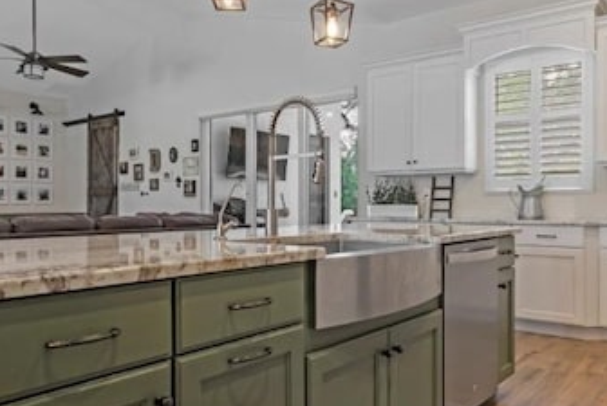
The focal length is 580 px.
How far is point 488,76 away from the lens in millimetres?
5208

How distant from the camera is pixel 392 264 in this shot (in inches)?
78.9

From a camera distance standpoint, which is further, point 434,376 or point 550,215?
point 550,215

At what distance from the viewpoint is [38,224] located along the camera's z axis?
4.43m

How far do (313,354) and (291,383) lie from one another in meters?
0.12

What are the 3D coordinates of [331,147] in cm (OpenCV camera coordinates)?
(32, -65, 673)

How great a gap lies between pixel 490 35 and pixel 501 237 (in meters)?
2.68

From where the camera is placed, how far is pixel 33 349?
1.06 meters

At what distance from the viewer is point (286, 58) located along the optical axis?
22.8ft

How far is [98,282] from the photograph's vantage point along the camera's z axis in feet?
3.75

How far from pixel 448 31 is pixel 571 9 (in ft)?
4.22

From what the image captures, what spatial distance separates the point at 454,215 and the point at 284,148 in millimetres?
2553

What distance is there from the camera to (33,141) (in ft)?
32.1

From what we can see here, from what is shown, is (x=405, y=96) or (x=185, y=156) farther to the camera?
(x=185, y=156)

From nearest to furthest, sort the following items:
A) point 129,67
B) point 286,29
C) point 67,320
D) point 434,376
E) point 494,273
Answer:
1. point 67,320
2. point 434,376
3. point 494,273
4. point 286,29
5. point 129,67

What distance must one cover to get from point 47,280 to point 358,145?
210 inches

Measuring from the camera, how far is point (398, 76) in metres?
5.63

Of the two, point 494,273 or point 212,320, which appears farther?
point 494,273

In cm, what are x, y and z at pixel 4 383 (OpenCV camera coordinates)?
(-52, 31, 101)

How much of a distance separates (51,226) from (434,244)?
3235 mm

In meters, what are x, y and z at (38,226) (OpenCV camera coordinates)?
(-2.01, 0.18, 4.42)

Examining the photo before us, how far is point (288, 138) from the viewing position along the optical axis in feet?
23.9

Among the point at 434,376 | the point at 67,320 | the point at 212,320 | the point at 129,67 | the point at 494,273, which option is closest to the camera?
the point at 67,320
